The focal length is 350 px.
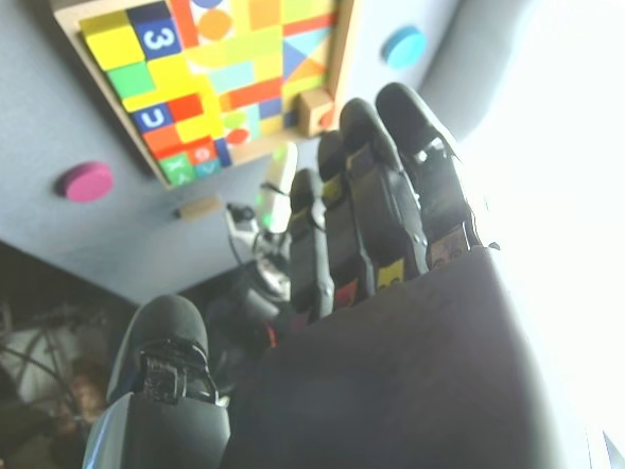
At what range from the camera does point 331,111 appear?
1.320ft

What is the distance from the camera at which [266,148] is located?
424 mm

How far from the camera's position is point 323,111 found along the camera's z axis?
394 mm

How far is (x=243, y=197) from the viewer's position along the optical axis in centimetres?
54.1

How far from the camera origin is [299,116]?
1.350 feet
